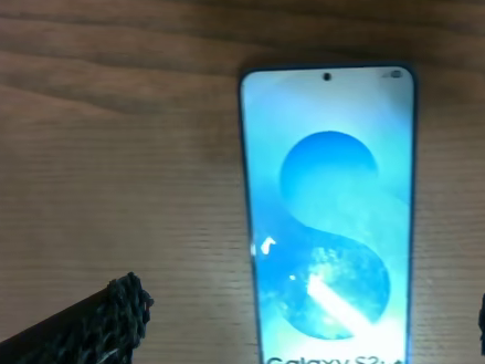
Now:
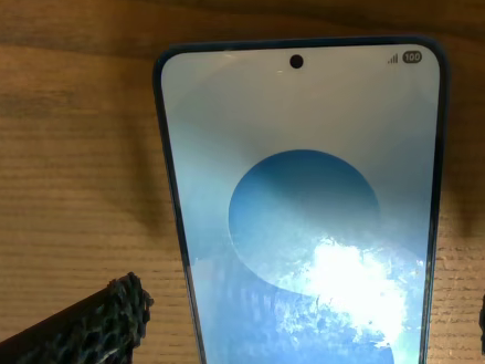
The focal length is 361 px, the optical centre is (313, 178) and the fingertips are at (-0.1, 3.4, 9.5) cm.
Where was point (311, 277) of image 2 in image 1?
[333, 219]
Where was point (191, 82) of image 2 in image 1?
[263, 89]
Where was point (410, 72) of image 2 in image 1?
[395, 83]
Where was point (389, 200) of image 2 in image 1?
[383, 166]
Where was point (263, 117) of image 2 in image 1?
[305, 111]
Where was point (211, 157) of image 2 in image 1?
[272, 137]
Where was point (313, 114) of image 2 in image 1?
[336, 109]
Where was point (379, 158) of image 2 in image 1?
[377, 137]
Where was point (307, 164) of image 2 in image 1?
[331, 140]
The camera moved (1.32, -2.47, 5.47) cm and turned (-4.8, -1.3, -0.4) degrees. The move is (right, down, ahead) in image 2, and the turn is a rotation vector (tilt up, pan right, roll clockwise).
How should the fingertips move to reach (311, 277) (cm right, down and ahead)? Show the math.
Same point in image 1: (333, 219)
Lens distortion: small
Without the rotation = (333, 219) rotated by (4.8, 1.3, 0.4) degrees = (341, 189)
Shift in y = 189 - 277 = -88 px
Pixels from centre = 189 - 178 = 11 px
Depth = (focal length * move down - pixels from centre * move ahead) / shift = (361 * (-2.47) - 11 * 5.47) / (-88) = (-891.67 - 60.17) / (-88) = -951.84 / (-88) = 10.8 cm
Right of the camera = (x - centre x) * depth / focal length = (311 - 313) * 10.8 / 361 = -0.1 cm
Down from the camera = (y - centre y) * depth / focal length = (277 - 178) * 10.8 / 361 = 3.0 cm
From the fingertips = (right, down, depth) - fingertips = (-0.1, 3.0, 10.8) - (-0.1, 3.4, 9.5) = (0.0, -0.4, 1.3) cm
Would the fingertips close on that exact spot? maybe
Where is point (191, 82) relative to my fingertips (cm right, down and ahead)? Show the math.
Same point in image 1: (263, 89)
Lens distortion: small
Without the rotation = (263, 89) rotated by (4.8, 1.3, 0.4) degrees = (271, 56)
Shift in x = 271 - 191 = 80 px
Pixels from centre = 271 - 313 = -42 px
Depth = (focal length * move right - pixels from centre * move ahead) / shift = (361 * 1.32 - (-42) * 5.47) / 80 = (476.52 - (-229.74)) / 80 = 706.26 / 80 = 8.8 cm
Right of the camera = (x - centre x) * depth / focal length = (191 - 313) * 8.8 / 361 = -3.0 cm
Down from the camera = (y - centre y) * depth / focal length = (82 - 178) * 8.8 / 361 = -2.3 cm
From the fingertips = (right, down, depth) - fingertips = (-3.0, -2.3, 8.8) - (-0.1, 3.4, 9.5) = (-2.9, -5.7, -0.7) cm
Would the fingertips close on that exact spot? no
